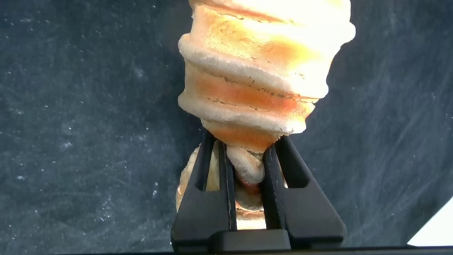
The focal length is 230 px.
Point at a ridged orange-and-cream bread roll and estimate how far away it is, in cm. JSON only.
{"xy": [260, 46], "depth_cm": 6.5}
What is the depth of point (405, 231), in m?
0.37
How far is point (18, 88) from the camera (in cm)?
9.6
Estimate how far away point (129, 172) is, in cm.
12.9
